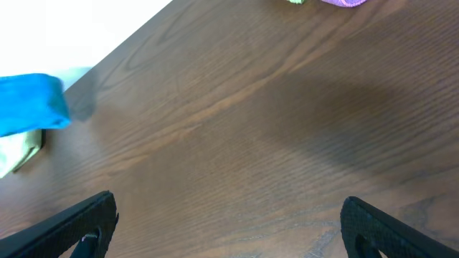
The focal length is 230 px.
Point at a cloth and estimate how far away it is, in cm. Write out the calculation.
Location: (34, 110)
Edge pixels: (27, 75), (35, 129)
Apparent size = √((35 − 27)² + (129 − 75)²) = 55 px
Real size ≈ 10.4 cm
Depth = focal length × real size ÷ apparent size = 230 × 10.4 ÷ 55 = 43.5 cm
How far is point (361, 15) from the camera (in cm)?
27.1
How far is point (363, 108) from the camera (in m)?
0.234
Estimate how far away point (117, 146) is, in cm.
42.6
